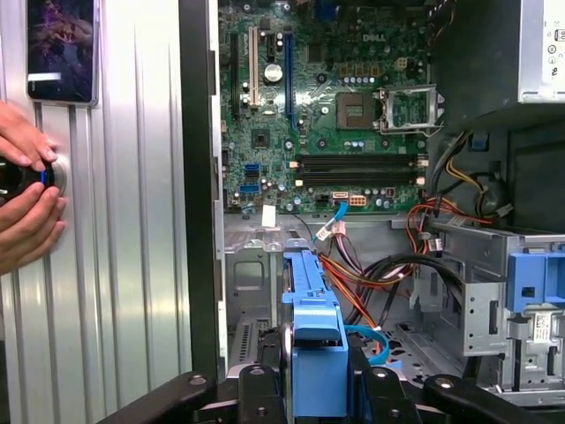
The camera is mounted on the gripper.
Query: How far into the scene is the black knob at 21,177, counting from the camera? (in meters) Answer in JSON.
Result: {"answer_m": 0.370}
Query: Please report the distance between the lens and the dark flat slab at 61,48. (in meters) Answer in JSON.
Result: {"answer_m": 0.394}
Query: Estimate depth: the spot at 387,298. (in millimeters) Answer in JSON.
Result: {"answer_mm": 439}
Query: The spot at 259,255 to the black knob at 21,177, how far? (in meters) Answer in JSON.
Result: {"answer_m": 0.273}
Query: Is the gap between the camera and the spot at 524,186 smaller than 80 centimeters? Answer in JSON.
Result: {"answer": true}
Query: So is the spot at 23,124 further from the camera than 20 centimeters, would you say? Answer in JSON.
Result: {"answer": true}
